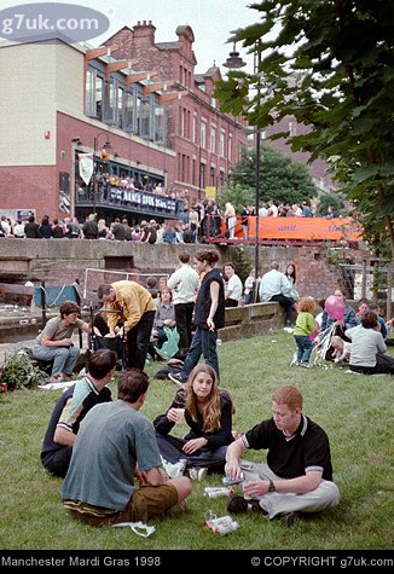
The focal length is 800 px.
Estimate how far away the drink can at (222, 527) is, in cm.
521.5
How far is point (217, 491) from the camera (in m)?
6.059
